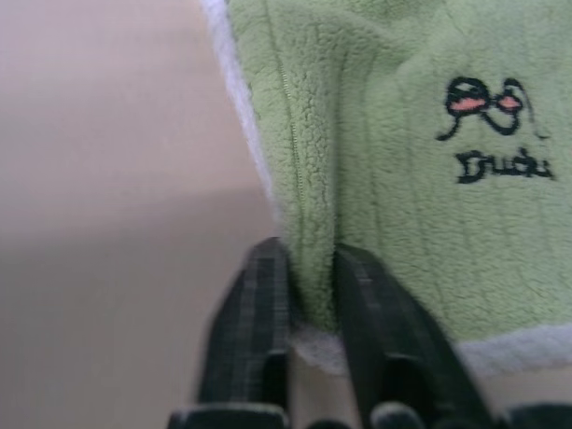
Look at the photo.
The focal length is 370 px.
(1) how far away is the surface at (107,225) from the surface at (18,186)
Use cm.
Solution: 2.7cm.
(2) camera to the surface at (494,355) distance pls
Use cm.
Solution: 9.5cm.
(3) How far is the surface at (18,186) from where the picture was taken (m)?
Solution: 0.099m.
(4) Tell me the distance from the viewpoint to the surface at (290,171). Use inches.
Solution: 3.7in.
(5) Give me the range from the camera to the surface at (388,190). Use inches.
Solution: 4.1in.
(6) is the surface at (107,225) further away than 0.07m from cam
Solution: Yes.
